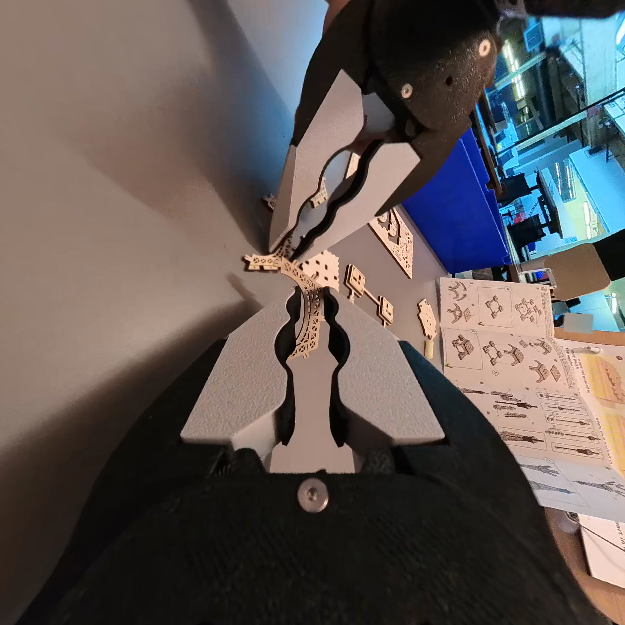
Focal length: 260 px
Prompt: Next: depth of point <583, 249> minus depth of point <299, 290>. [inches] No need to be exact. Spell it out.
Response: fifty-eight inches

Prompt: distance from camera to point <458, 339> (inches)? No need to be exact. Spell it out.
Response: sixteen inches

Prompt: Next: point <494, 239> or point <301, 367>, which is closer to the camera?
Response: point <301, 367>

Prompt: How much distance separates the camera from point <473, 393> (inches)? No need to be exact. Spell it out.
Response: fourteen inches

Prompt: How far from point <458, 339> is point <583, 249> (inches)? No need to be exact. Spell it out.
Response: seventy-five inches

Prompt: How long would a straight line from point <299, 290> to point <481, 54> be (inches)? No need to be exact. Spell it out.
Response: six inches

